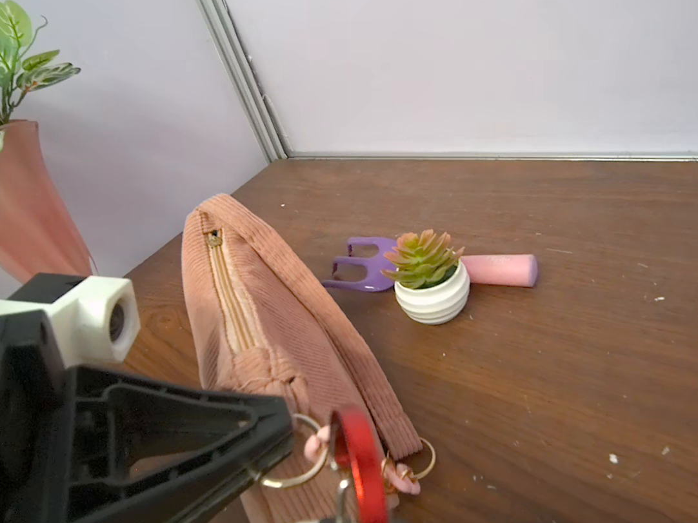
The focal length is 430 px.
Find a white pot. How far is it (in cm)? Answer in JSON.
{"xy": [431, 304], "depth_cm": 36.2}
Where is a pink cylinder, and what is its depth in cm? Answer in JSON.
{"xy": [491, 269], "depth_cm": 39.2}
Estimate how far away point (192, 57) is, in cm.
77.0
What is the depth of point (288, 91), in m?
0.79
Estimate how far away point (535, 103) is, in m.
0.51
